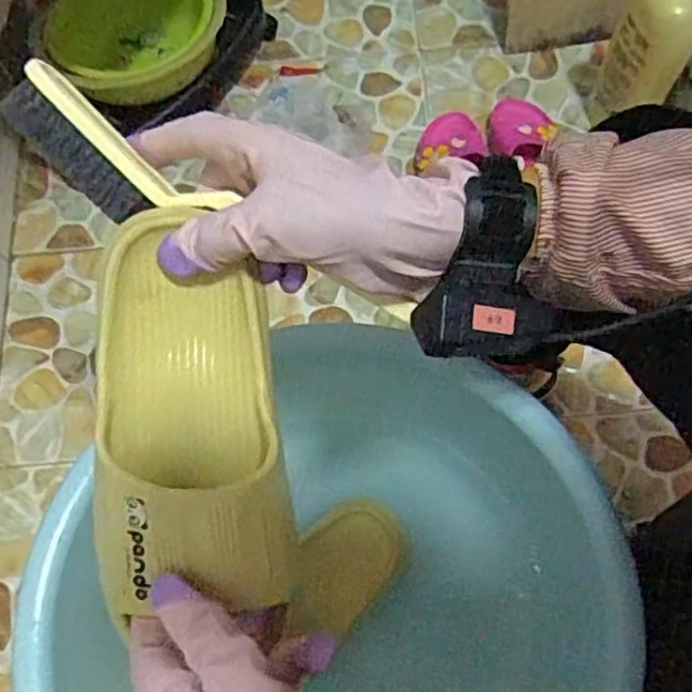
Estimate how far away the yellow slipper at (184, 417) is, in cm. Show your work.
Edges: (189, 206), (230, 611)
Actual span across the view ≈ 20.4 cm
Apparent span = √((230 − 189)² + (611 − 206)²) = 407 px
Focal length ≈ 680 px
Depth = focal length × actual span / apparent span = 680 × 20.4 / 407 = 34.1 cm
